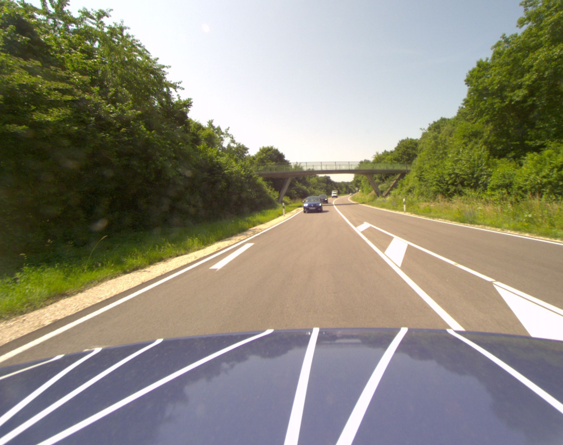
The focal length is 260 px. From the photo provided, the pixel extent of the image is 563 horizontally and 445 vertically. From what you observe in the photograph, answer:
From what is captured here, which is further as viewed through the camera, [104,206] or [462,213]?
[462,213]

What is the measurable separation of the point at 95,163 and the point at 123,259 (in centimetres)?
412

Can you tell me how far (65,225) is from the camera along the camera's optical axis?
1064 cm

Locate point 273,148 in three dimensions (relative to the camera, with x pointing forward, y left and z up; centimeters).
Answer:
(5393, 127, 1547)

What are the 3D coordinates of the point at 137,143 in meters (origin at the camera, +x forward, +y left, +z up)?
(11.10, 5.62, 3.20)

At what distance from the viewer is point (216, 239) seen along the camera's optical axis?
11.1 metres

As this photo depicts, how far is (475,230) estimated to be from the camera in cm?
980

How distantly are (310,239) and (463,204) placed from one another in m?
14.2

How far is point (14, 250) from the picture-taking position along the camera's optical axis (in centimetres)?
826

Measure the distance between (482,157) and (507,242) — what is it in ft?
46.0

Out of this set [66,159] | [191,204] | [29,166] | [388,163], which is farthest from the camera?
[388,163]

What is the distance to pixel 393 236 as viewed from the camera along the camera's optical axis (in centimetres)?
944

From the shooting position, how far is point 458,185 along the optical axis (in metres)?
21.1

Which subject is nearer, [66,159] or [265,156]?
[66,159]

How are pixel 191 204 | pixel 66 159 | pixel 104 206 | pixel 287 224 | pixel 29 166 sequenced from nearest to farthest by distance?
pixel 29 166 < pixel 66 159 < pixel 104 206 < pixel 287 224 < pixel 191 204

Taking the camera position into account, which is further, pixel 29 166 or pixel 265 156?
pixel 265 156

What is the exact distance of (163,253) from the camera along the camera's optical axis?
28.2 feet

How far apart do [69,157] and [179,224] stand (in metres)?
6.99

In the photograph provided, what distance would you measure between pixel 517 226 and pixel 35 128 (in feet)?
55.7

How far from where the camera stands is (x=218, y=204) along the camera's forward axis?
2157cm

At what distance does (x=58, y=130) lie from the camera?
7939mm

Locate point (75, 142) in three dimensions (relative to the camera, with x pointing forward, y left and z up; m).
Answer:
(9.10, 6.44, 2.60)

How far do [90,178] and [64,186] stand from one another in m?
1.19
